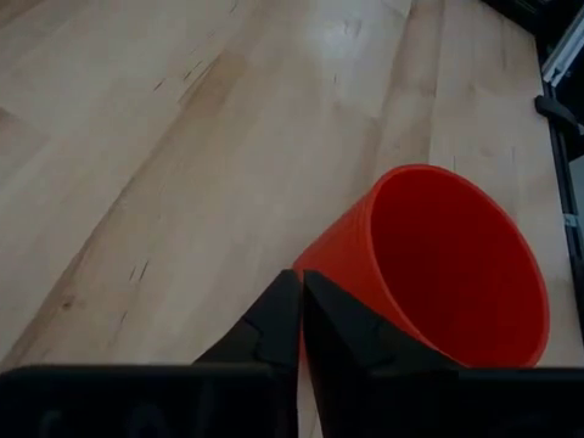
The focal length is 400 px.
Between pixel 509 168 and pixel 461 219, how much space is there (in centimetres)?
23.5

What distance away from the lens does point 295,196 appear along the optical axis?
25.6 cm

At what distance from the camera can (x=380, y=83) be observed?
361 millimetres

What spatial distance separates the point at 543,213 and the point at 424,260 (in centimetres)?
22.8

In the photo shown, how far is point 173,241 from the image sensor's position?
8.10 inches

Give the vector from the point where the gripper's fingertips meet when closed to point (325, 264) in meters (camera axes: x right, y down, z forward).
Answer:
(0.010, -0.001, 0.053)

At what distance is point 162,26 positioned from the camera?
10.96 inches

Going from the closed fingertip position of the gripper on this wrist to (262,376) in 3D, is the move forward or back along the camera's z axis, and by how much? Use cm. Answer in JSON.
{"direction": "back", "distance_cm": 7.5}

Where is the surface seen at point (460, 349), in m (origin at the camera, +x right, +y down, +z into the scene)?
(0.075, 0.059, 0.180)

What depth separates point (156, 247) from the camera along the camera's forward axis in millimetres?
200

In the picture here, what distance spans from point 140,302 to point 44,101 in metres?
0.128

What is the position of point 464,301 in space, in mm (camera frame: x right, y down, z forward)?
(82, 39, 193)

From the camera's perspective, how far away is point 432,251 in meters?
0.206

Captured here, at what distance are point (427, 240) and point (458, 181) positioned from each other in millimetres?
37

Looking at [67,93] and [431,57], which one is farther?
[431,57]

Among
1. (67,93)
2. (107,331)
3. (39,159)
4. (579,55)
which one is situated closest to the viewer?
(107,331)

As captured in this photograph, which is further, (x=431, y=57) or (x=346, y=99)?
(x=431, y=57)

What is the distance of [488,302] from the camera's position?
0.597 ft

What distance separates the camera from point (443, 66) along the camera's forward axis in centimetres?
42.5

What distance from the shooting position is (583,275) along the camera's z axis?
13.09 inches

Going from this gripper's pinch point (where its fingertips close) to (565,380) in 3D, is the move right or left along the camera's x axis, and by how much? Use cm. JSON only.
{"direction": "right", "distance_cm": 2.1}

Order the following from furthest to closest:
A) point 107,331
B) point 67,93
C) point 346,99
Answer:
point 346,99 → point 67,93 → point 107,331

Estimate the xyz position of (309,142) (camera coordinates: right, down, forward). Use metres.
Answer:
(0.012, -0.055, 0.286)

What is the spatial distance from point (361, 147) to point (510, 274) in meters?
0.159

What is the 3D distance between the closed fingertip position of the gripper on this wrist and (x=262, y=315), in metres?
0.036

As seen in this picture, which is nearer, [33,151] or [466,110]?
[33,151]

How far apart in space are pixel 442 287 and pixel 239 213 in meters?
0.118
